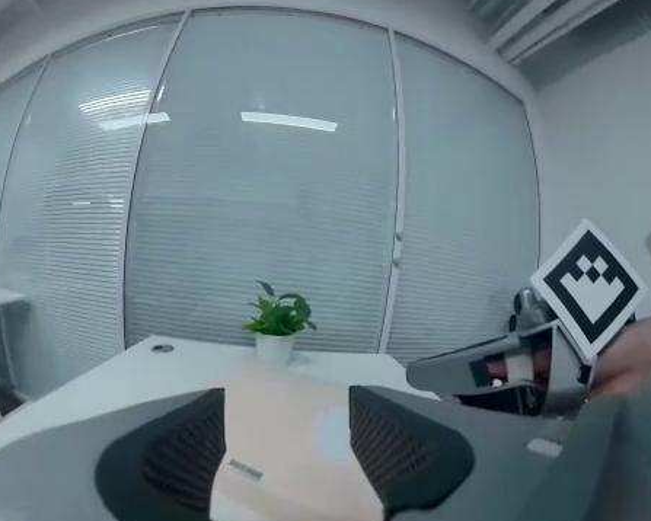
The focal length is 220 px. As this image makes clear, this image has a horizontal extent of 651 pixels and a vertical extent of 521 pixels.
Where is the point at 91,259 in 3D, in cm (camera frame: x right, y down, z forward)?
(-97.0, -3.2, 61.5)

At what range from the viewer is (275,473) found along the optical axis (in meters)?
0.205

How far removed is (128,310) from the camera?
2.151ft

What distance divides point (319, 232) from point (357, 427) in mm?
780

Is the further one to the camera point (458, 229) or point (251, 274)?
point (458, 229)

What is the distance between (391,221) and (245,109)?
753 millimetres

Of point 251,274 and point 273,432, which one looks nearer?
point 273,432

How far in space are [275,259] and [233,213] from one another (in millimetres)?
237

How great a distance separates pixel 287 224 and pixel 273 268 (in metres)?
0.173

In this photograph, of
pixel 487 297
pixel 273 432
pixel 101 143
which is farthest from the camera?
pixel 487 297

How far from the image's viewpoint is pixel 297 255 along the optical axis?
0.819 metres

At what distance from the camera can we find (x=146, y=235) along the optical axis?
0.685m

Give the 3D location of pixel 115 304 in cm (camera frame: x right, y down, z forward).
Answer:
(-84.5, 16.4, 63.9)

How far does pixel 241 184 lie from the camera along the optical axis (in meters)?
0.775

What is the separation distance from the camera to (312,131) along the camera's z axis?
84.3 cm

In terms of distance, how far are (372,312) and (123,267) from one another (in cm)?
103.3

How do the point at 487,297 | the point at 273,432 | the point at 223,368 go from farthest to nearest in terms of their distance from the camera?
the point at 487,297 > the point at 223,368 > the point at 273,432

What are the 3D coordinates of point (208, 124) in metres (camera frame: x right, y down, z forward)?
(-0.446, -0.567, 0.748)

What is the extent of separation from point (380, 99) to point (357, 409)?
3.933 feet

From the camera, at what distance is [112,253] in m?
0.644

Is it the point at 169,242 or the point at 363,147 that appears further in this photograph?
the point at 363,147

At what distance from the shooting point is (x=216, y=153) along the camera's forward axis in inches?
29.69

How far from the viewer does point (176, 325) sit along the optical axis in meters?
0.704
